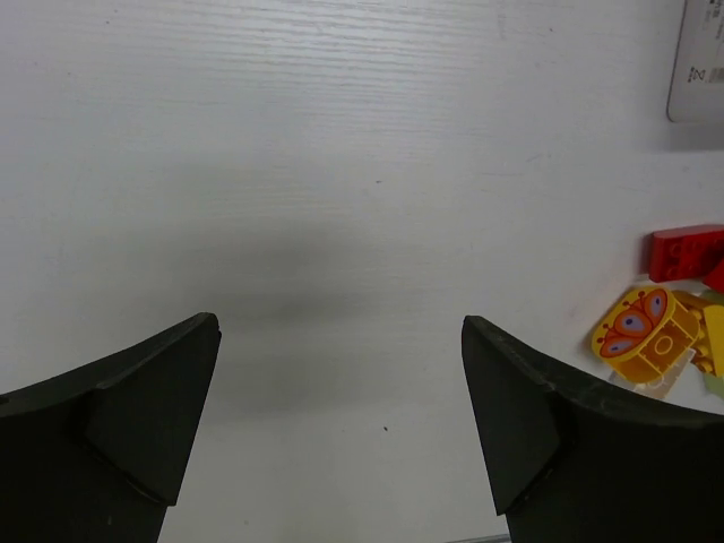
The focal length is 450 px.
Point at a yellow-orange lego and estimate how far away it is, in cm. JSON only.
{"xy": [645, 334], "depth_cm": 28.7}
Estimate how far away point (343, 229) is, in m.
0.272
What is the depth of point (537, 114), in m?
0.271
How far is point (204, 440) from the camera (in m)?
0.300
